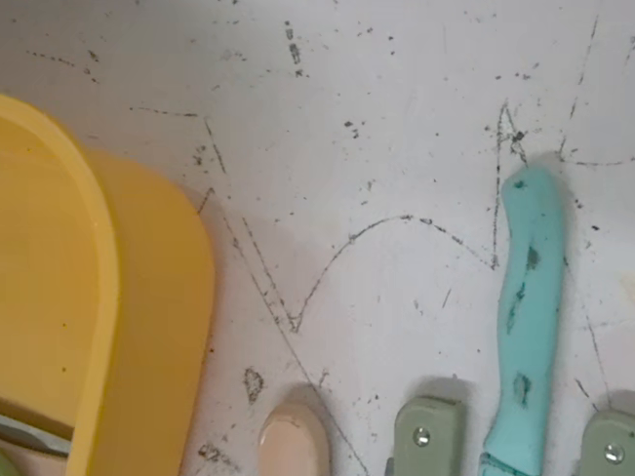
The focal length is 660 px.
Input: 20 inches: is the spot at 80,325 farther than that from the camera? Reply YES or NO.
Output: NO
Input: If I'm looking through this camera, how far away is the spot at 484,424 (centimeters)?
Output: 20.4 centimeters
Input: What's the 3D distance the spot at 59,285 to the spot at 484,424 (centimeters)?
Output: 16.1 centimeters
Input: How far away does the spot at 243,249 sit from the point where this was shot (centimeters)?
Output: 24.4 centimeters
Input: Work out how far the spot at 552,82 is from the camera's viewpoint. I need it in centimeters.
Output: 20.0 centimeters
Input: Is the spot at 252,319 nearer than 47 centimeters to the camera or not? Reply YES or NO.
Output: YES
